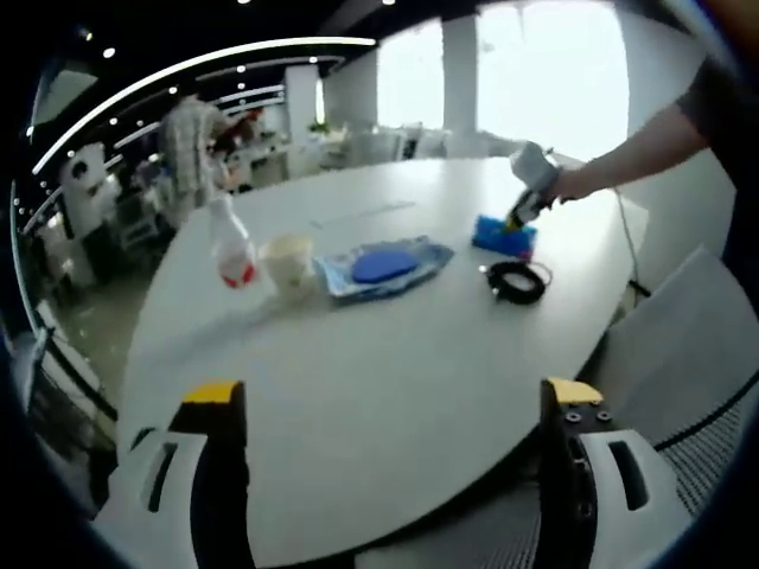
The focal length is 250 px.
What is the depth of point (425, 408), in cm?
22.3
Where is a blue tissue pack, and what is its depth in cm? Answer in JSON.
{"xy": [491, 236], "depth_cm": 46.2}
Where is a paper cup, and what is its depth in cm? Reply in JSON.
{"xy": [286, 255], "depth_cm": 30.2}
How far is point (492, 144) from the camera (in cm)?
231.2
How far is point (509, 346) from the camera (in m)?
0.279
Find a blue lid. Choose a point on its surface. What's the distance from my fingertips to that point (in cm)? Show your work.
Where the fingertips would meet: at (384, 377), depth: about 12.4 cm
Blue lid: at (381, 266), depth: about 40.2 cm
Ahead = object depth - fingertip depth = 40.2 - 12.4 = 27.8 cm
Right of the fingertips: about -1.0 cm
Down from the fingertips: about -7.2 cm
Distance = sqrt(ahead^2 + right^2 + down^2) = sqrt(27.8^2 + (-1.0)^2 + (-7.2)^2) = 28.7 cm
